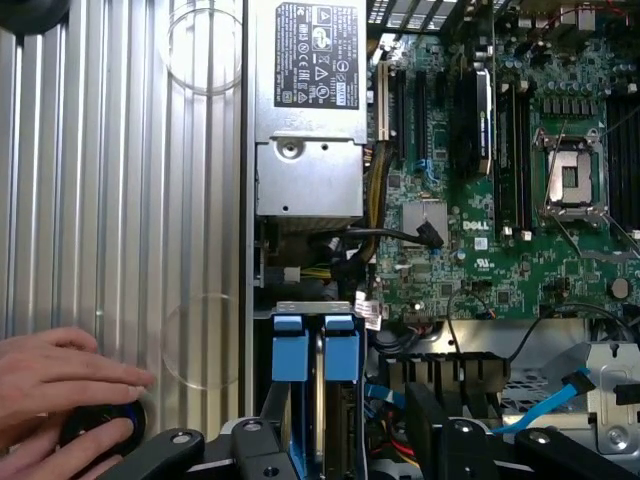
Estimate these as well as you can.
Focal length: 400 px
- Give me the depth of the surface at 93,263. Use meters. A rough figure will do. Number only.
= 0.38
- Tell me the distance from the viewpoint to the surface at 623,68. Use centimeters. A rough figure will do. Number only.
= 41
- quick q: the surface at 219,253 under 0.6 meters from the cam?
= yes
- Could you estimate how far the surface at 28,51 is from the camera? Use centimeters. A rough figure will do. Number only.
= 39
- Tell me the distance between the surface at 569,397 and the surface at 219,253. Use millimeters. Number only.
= 316
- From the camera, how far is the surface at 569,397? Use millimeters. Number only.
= 270
